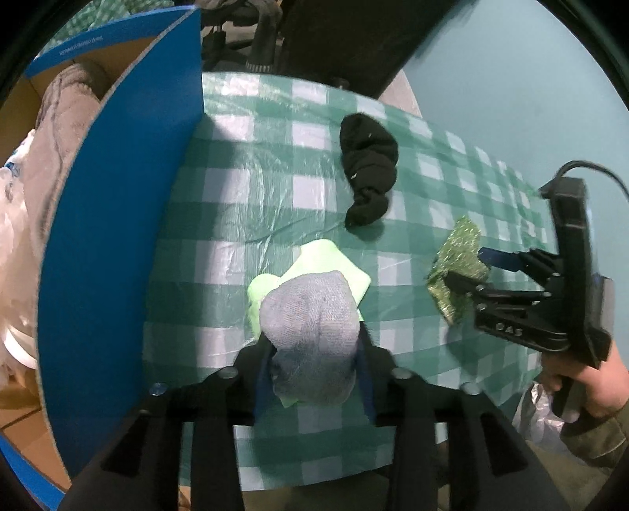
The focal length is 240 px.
I need to know which of the spot at (231, 358) and the spot at (486, 123) is farther from the camera.
=> the spot at (486, 123)
Can you tell how far the spot at (215, 122) is from the camera (meters)? Roughly is fine.
=> ~0.17 m
The spot at (393, 377) or the spot at (315, 111), farther from camera?
=> the spot at (315, 111)
Report the depth value at the spot at (151, 90). [meters] Roughly is fine.
=> ~0.08 m
What's the depth of the spot at (259, 403) in this frame (meters)? Roughly is fine.
=> ~0.07 m
